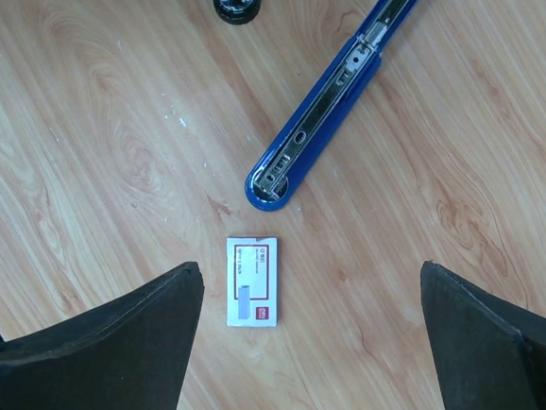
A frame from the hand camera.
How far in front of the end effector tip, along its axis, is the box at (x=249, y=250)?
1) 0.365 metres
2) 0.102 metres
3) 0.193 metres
2) 0.102 metres
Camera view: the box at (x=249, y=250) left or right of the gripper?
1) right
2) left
2) left
